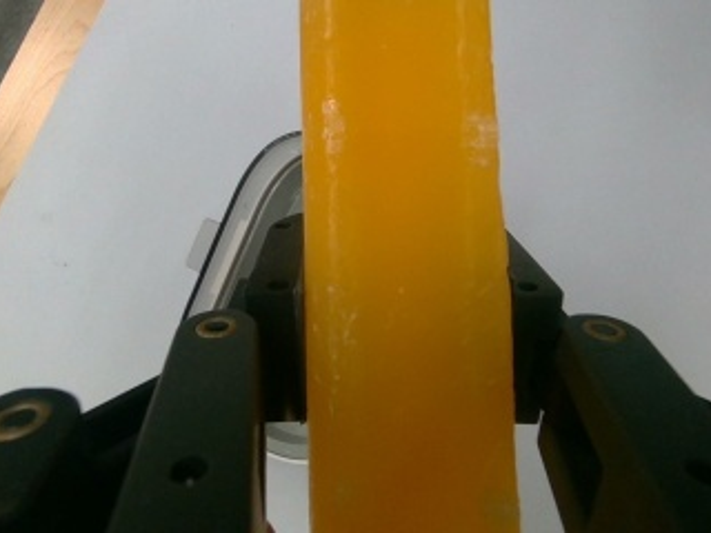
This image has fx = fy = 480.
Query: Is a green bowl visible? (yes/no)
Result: No
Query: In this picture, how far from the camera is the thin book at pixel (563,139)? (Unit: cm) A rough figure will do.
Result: I don't see the thin book anywhere in the frame.
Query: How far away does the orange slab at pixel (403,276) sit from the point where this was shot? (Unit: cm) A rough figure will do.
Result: Approximately 8 cm
